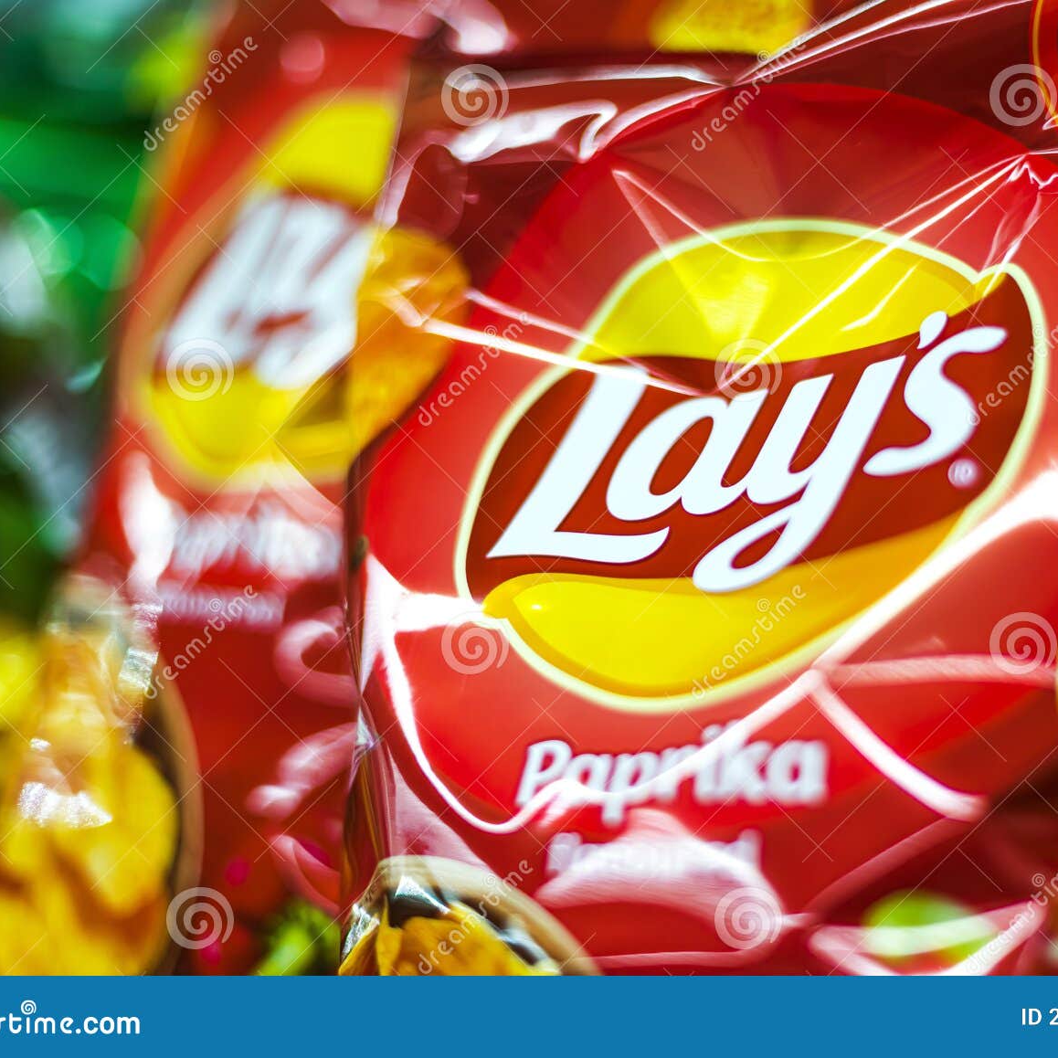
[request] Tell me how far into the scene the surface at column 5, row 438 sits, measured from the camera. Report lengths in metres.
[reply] 0.397
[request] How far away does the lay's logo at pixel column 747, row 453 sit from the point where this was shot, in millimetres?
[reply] 353
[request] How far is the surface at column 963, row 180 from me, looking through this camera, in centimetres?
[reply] 35.3
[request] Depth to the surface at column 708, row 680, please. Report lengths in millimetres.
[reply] 350
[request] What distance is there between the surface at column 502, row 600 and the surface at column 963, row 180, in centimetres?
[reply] 12.9
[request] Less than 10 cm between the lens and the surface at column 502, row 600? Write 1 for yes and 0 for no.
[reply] 0
